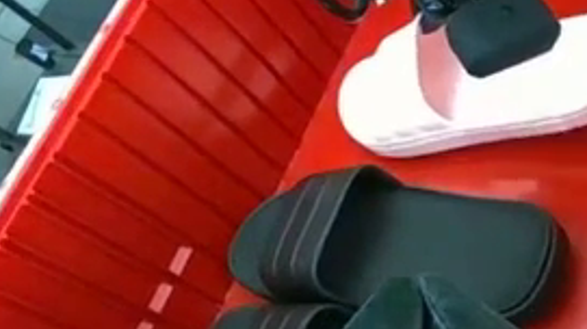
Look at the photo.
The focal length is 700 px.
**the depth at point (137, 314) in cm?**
52.5

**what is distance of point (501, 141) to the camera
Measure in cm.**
51.4

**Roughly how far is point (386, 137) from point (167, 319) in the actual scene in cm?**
21.7

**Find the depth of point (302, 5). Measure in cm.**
61.6

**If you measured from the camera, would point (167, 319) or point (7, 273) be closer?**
point (7, 273)

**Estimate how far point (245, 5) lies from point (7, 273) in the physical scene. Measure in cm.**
26.8

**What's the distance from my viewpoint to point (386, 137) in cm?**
52.2

